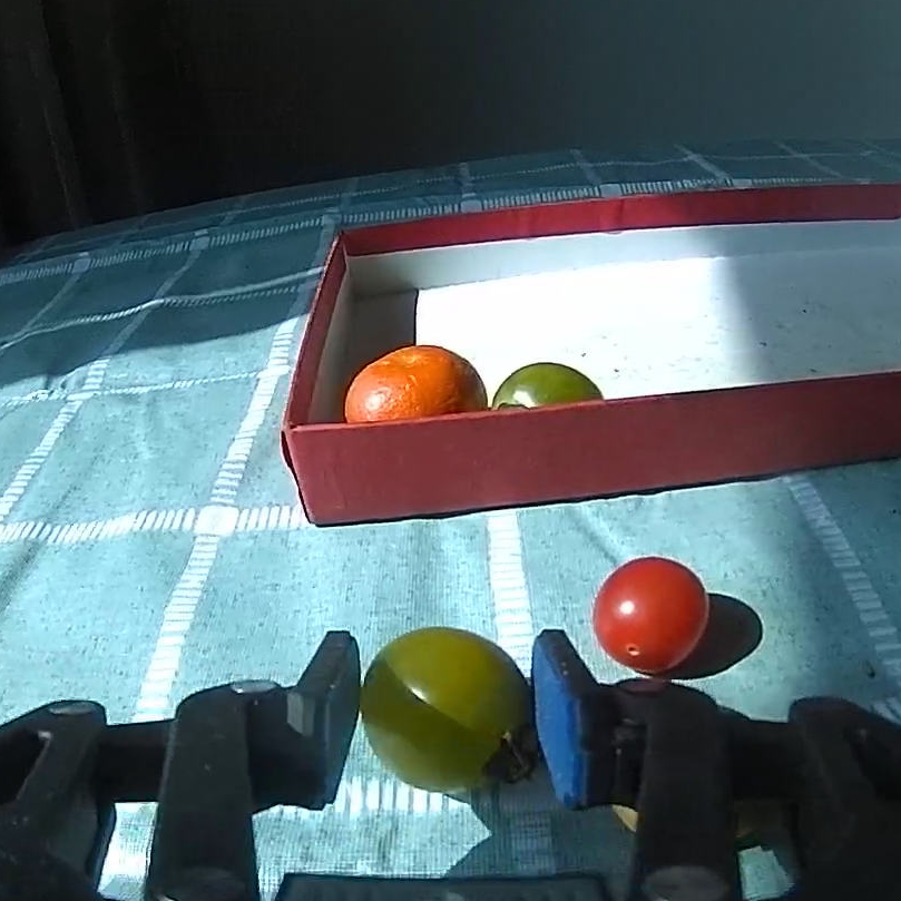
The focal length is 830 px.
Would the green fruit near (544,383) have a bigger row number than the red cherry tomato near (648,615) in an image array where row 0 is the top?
No.
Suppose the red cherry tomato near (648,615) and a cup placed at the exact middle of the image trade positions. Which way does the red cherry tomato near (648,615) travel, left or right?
Left.
